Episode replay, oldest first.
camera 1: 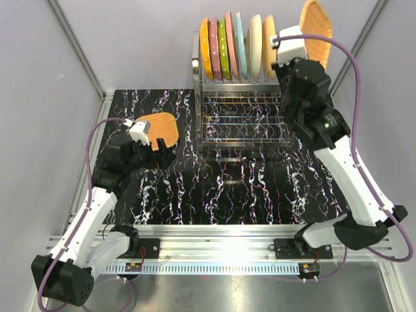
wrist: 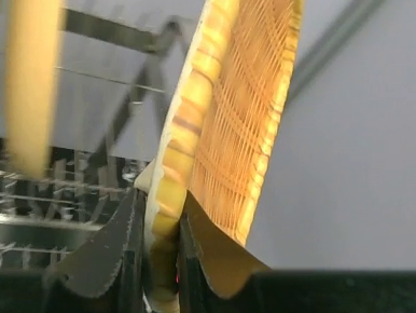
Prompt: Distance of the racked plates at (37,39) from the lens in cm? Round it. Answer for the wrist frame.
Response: 21

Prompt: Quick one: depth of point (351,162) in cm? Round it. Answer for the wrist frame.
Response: 60

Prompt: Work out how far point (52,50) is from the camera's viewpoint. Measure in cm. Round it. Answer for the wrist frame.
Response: 22

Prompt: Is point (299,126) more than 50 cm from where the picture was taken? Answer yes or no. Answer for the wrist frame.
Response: Yes

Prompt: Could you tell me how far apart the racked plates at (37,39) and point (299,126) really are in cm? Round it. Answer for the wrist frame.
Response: 53

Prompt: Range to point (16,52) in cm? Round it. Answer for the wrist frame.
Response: 22

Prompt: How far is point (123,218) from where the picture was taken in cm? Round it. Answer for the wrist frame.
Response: 11

